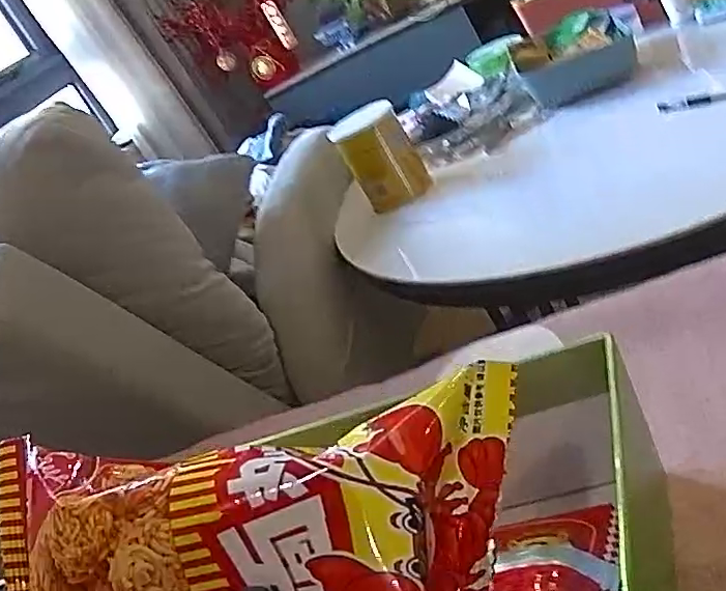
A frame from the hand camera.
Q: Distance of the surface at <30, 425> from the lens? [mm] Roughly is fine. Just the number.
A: 590
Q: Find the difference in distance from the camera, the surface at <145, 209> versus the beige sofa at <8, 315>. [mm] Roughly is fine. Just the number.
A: 144
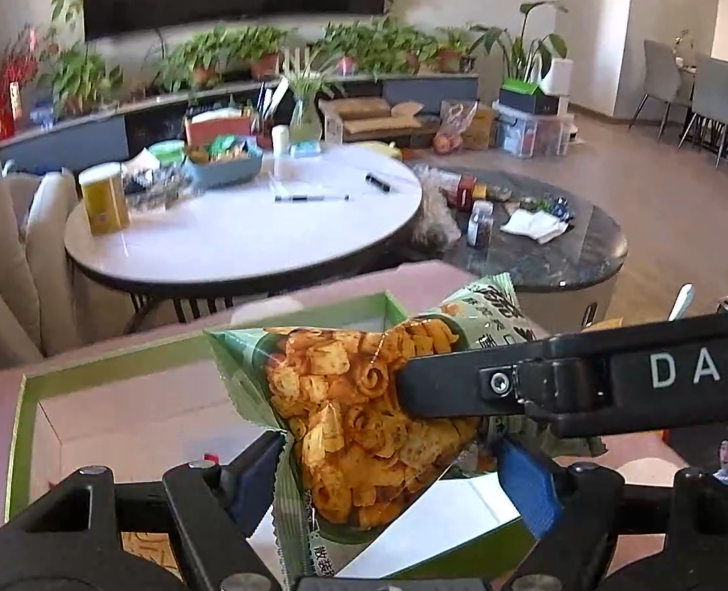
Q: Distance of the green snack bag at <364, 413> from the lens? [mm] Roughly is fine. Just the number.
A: 130
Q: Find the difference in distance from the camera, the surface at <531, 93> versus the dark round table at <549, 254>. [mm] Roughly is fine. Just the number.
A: 1529
